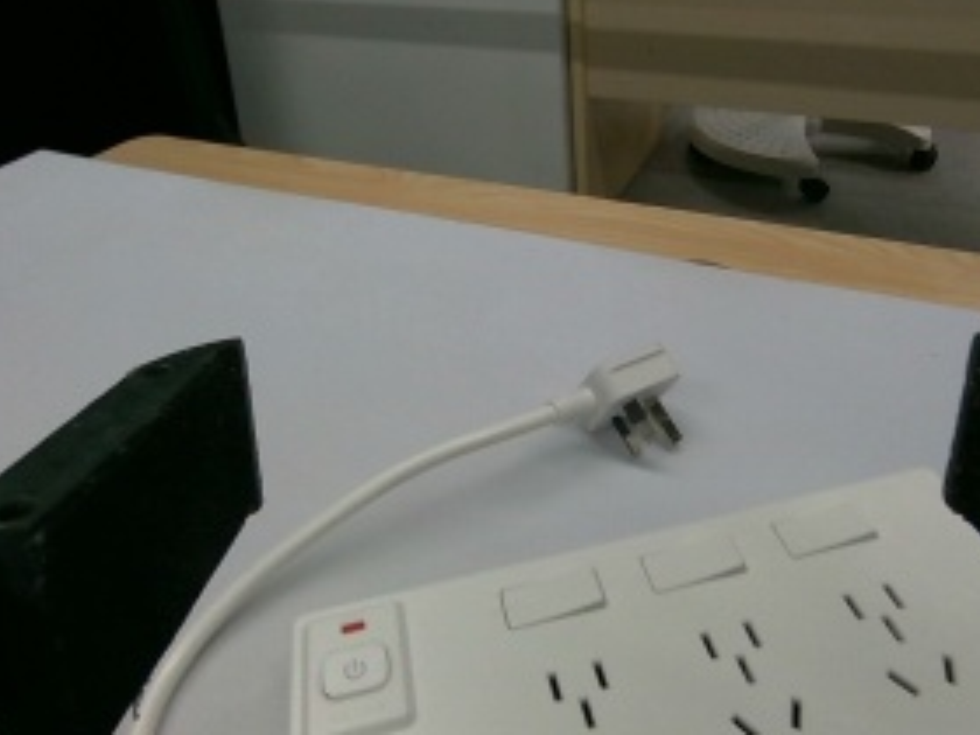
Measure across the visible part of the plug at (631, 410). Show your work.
Physical span ~ 3.9 cm
Endpoints: (629, 359), (634, 454)
Span in pixels = sqrt((634 - 629)**2 + (454 - 359)**2) = 95 px
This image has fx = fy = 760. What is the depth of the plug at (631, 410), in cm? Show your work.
Depth = focal length * physical span / span in pixels = 760 * 3.9 / 95 = 31.2 cm
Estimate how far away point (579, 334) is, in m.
0.373
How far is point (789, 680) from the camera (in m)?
0.199
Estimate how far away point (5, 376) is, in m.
0.373
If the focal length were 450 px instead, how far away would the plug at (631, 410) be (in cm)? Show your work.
Depth = focal length * physical span / span in pixels = 450 * 3.9 / 95 = 18.5 cm
